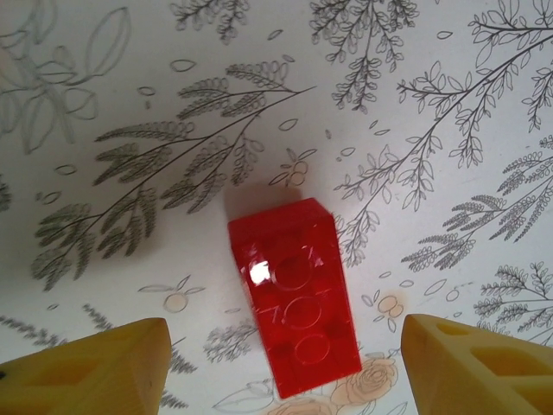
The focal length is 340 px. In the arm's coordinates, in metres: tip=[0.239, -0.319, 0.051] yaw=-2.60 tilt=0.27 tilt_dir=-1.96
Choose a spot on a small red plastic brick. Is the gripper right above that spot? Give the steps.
Small red plastic brick: pixel (285, 245)
Spot straight below the gripper: (276, 304)
Error right in the picture ~ 0.004 m
Error up in the picture ~ 0.020 m
Picture right, in the arm's axes = (cos(yaw), sin(yaw)) = (cos(-2.60), sin(-2.60)) = (-0.857, -0.516)
Picture up, in the arm's axes = (-sin(yaw), cos(yaw)) = (0.516, -0.857)
Move = error right * picture right + error up * picture up = 0.004 * (-0.857, -0.516) + 0.020 * (0.516, -0.857) = (0.007, -0.019) m
New position = tip + move = (0.239, -0.319) + (0.007, -0.019) = (0.246, -0.338) m
Distance to move = sqrt(0.007**2 + (-0.019)**2) = 0.02025 m
Lined up (within 0.02 m)? 0.02025 >= 0.02, so no
